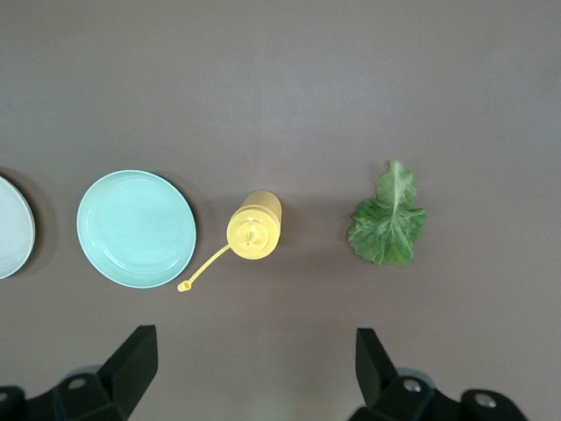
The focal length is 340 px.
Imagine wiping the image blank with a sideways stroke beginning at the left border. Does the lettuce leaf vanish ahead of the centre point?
no
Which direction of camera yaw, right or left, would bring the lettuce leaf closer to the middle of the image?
right
